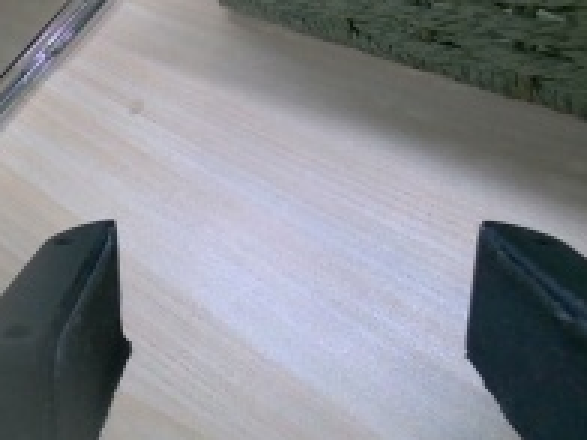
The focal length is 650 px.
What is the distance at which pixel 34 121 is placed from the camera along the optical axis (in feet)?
0.781

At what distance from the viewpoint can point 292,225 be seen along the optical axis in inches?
6.93

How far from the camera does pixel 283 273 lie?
0.170 metres

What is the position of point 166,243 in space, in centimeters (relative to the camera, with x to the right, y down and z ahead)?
(-3.7, 0.7, 18.7)

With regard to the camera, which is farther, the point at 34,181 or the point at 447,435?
the point at 34,181

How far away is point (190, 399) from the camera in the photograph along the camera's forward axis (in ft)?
0.526

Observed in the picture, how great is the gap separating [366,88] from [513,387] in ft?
0.385

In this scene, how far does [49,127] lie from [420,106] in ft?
0.441

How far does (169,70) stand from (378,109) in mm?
81

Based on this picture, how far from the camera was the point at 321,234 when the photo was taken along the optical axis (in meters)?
0.171

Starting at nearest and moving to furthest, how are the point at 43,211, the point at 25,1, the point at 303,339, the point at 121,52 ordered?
1. the point at 303,339
2. the point at 43,211
3. the point at 121,52
4. the point at 25,1

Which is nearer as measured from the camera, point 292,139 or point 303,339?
point 303,339

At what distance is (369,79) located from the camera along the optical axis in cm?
19.3

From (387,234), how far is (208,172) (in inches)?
2.40

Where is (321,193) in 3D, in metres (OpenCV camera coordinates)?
(0.007, -0.007, 0.178)

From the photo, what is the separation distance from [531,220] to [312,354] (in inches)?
2.34

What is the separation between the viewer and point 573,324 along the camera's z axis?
76mm

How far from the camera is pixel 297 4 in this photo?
199mm

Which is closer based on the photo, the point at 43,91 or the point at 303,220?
the point at 303,220

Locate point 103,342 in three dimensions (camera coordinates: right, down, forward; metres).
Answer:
(-0.027, 0.017, 0.090)

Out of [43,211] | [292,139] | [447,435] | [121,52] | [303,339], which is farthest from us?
[121,52]

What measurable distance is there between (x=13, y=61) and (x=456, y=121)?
18.2cm

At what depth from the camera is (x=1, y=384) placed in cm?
6.7
